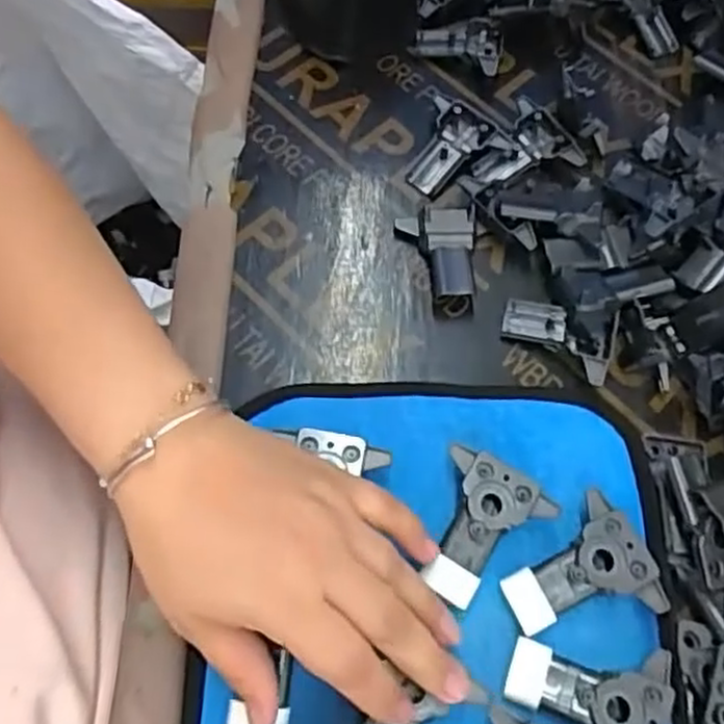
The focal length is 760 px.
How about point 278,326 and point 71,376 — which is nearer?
point 71,376

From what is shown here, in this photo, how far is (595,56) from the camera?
500 millimetres

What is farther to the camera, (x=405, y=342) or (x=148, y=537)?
(x=405, y=342)

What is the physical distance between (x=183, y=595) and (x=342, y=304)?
178 millimetres

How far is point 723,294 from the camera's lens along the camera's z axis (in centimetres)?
38.4

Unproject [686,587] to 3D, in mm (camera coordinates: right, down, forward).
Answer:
(151, 102, 365)

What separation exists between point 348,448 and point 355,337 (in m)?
0.07

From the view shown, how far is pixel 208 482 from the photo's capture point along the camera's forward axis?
30.1 cm

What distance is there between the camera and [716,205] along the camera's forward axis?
40.6 centimetres

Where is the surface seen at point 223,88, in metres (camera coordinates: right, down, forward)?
(-0.088, -0.175, 0.465)

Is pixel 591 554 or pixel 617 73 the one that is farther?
pixel 617 73

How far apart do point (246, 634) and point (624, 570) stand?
6.61 inches

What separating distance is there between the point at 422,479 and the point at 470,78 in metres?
0.27

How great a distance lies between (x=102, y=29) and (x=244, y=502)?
16.81 inches

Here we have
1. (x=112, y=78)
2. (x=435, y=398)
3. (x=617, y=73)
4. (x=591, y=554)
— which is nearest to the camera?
(x=591, y=554)

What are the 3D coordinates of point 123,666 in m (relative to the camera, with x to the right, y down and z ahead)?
(-0.102, 0.127, 0.347)

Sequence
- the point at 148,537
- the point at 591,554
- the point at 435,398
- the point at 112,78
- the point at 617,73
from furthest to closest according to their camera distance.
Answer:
1. the point at 112,78
2. the point at 617,73
3. the point at 435,398
4. the point at 591,554
5. the point at 148,537

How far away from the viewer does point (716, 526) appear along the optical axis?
1.180 ft

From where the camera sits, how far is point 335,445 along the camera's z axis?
366 millimetres

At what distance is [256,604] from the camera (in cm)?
29.7

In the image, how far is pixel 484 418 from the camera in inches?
15.59

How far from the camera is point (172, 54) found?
22.08 inches

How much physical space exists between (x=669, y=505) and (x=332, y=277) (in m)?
0.21
